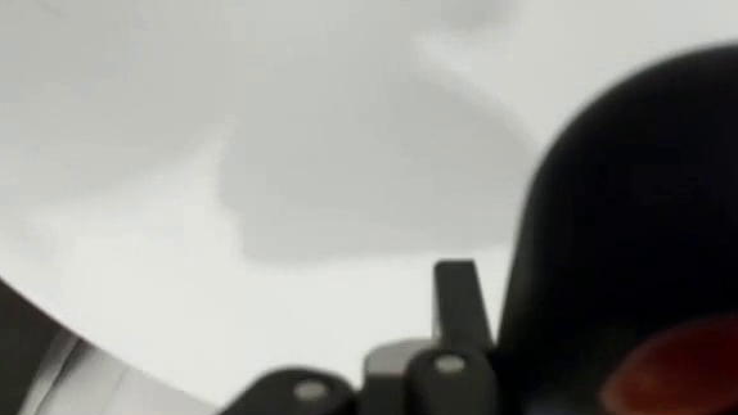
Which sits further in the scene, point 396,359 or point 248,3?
point 248,3

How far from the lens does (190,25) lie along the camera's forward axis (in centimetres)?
38.8

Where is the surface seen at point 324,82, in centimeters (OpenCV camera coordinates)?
(-1.9, -5.5, 41.7)

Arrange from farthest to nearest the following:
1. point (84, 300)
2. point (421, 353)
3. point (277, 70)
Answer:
point (84, 300) → point (277, 70) → point (421, 353)

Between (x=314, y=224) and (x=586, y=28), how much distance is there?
0.170 meters

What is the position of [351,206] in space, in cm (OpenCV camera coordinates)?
(-0.9, -0.1, 47.9)

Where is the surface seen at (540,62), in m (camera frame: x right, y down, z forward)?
(0.076, -0.064, 0.418)

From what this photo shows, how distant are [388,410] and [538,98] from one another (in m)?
0.327

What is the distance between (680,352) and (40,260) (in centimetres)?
43.8

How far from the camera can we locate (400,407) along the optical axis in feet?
0.412

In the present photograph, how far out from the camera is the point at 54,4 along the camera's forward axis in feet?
1.232

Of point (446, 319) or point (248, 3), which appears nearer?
point (446, 319)

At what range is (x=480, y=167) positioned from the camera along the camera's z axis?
1.530ft

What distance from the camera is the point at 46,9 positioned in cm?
37.7

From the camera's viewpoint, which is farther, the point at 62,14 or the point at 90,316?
the point at 90,316

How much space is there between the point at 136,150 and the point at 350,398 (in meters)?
0.339

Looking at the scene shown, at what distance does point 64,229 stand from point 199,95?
0.368ft

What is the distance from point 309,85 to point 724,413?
30.8 cm

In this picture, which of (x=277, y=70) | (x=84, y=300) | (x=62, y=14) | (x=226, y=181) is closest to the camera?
(x=62, y=14)

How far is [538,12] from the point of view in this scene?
39.7 cm

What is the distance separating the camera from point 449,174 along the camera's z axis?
18.40 inches

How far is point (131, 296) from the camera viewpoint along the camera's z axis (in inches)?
20.29

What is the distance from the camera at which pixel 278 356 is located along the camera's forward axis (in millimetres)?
574
